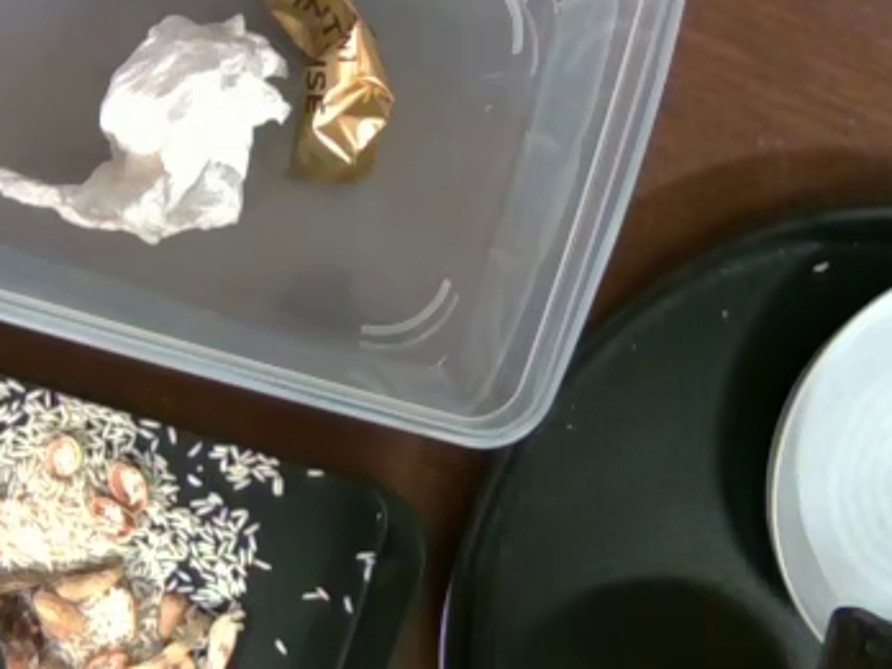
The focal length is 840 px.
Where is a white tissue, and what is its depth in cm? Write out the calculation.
Location: (193, 96)
Edge pixels: (70, 220), (281, 57)
Span in the image = sqrt((281 - 70)^2 + (220 - 57)^2) = 267 px
Actual span: about 9.1 cm
Distance from the camera = focal length * actual span / span in the image = 840 * 9.1 / 267 = 28.6 cm
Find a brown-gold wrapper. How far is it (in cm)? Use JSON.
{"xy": [347, 83], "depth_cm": 28.5}
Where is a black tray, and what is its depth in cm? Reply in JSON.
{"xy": [626, 621], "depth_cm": 35.0}
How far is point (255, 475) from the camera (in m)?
0.326
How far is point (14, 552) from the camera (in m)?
0.311
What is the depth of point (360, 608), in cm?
33.6
